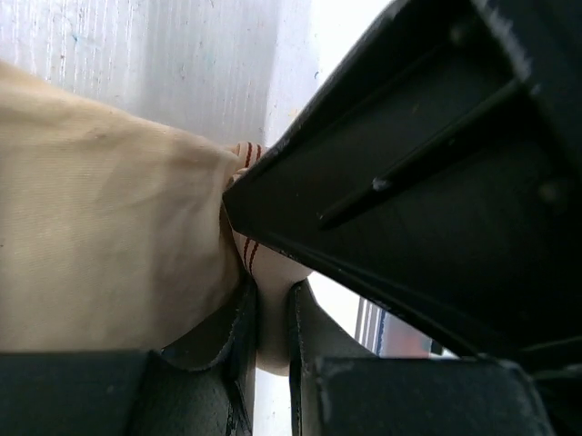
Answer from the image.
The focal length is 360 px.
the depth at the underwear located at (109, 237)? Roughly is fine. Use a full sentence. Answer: The depth at the underwear located at (109, 237) is 10 centimeters.
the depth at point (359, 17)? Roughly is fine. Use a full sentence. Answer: The depth at point (359, 17) is 23 centimeters.
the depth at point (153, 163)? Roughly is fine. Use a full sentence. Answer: The depth at point (153, 163) is 11 centimeters.
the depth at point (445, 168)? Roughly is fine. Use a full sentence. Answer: The depth at point (445, 168) is 7 centimeters.
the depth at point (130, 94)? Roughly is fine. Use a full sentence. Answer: The depth at point (130, 94) is 10 centimeters.
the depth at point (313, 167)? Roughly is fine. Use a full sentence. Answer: The depth at point (313, 167) is 8 centimeters.
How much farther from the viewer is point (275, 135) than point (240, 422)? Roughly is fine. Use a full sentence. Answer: How much farther point (275, 135) is than point (240, 422) from the camera: 9 centimeters.
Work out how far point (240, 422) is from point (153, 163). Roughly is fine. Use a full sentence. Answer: As the crow flies, point (240, 422) to point (153, 163) is 8 centimeters.
